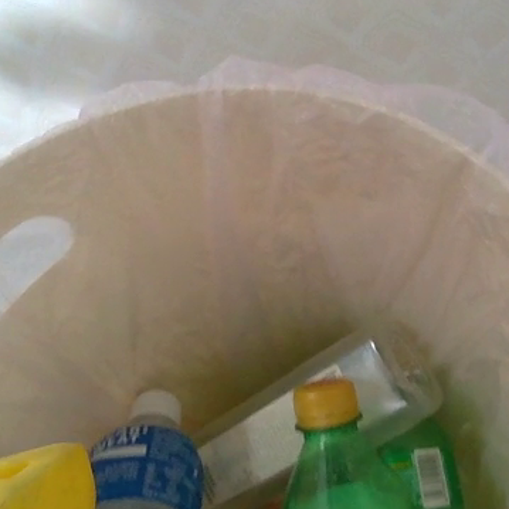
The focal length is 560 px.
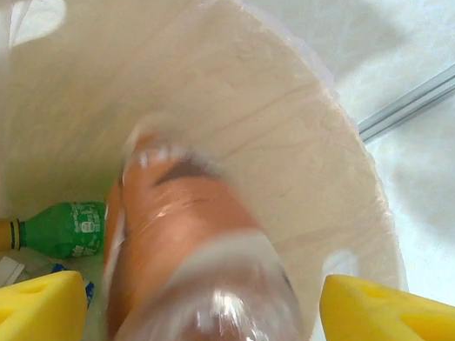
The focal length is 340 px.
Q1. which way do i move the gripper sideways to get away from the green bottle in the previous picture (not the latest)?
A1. left

